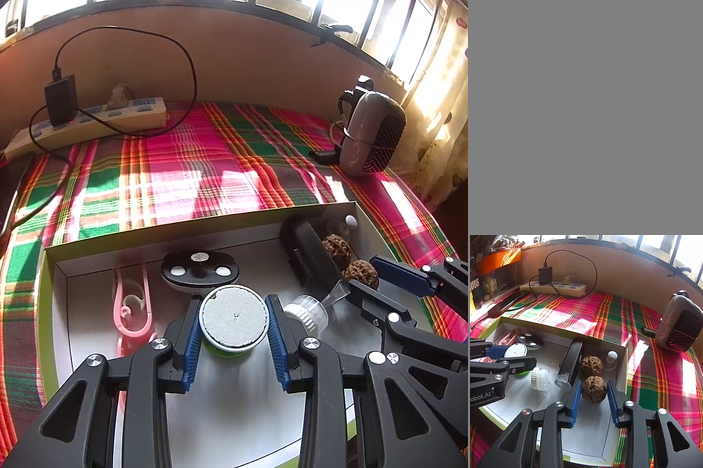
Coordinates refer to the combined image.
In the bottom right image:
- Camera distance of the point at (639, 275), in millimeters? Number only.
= 299
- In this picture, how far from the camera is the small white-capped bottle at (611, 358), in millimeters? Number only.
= 137
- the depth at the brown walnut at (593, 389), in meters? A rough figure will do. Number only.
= 0.11
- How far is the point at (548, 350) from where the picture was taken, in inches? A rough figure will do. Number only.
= 7
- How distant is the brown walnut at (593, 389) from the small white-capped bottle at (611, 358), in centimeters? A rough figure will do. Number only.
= 5
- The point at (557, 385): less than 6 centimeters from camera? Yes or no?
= no
